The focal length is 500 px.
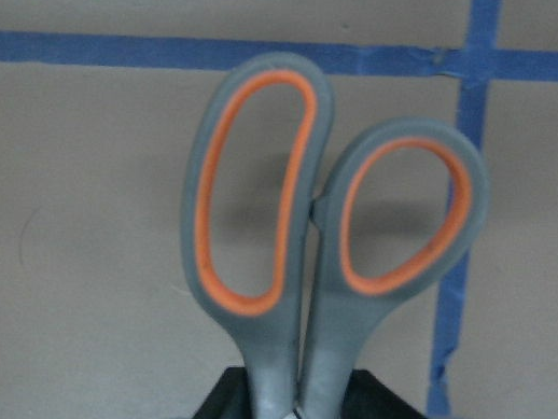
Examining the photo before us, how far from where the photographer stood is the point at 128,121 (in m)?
0.170

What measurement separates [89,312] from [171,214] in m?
0.048

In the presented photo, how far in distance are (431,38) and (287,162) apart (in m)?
0.063

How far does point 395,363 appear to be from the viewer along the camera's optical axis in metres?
0.189

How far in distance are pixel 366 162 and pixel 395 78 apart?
3.5cm

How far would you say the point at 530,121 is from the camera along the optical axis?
176mm

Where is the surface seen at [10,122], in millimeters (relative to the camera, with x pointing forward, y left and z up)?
(168, 92, 30)

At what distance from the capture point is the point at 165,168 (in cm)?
17.3

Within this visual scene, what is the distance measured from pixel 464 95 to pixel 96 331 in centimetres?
15.5

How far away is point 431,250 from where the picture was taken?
177mm

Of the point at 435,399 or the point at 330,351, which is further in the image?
the point at 435,399

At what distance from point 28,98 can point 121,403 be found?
0.116 meters

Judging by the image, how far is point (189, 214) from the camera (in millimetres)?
163

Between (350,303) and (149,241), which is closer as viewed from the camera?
(350,303)

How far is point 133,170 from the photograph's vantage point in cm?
17.3

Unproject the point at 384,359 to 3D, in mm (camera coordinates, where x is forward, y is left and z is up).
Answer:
(188, -39, -56)

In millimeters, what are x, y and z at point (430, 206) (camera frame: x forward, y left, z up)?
(179, -53, 1)

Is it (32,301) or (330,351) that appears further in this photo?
(32,301)

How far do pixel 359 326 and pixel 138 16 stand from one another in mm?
124

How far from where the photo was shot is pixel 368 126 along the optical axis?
0.174 meters

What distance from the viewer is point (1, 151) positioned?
17.0 cm
